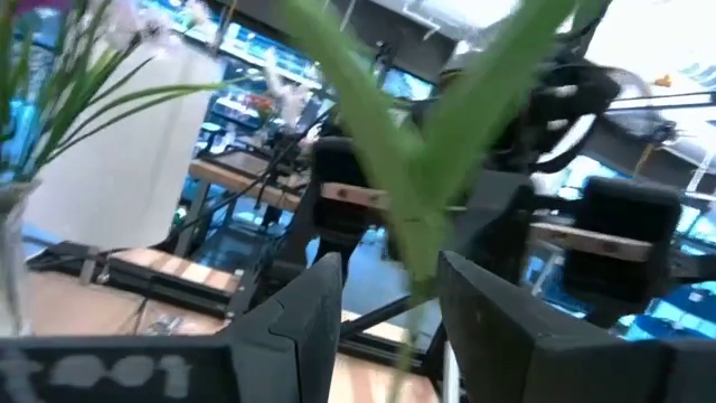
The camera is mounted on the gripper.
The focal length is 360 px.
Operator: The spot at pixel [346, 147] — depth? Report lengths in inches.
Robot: Roughly 8.7 in.
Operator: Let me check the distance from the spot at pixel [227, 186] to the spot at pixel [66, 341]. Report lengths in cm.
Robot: Roughly 209.8 cm.
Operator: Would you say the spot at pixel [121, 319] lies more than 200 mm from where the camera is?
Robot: Yes.
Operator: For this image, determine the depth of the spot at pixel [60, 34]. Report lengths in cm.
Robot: Roughly 21.9 cm.
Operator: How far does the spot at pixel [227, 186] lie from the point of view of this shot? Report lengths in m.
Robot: Roughly 2.007 m.
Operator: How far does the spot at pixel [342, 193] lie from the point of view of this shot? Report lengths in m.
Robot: Roughly 0.226 m.
